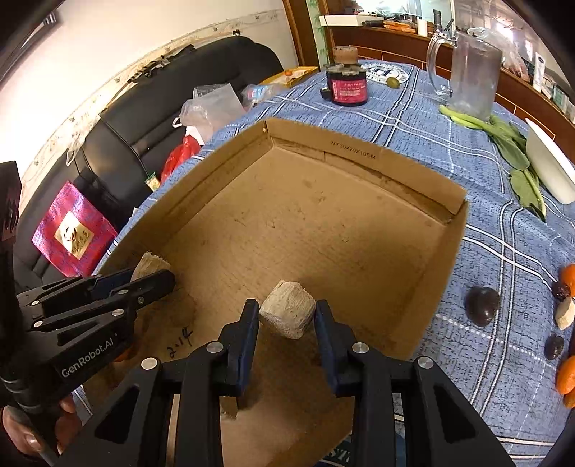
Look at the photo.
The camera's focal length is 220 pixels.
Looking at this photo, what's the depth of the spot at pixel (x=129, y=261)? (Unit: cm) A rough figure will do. I'd say 17cm.
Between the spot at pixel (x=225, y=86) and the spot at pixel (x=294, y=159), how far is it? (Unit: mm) About 638mm, straight-line.
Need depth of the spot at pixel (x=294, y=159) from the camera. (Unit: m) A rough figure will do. That's 0.21m.
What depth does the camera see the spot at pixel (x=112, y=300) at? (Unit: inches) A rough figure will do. About 4in.
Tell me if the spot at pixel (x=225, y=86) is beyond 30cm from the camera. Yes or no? yes
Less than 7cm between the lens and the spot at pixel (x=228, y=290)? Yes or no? no
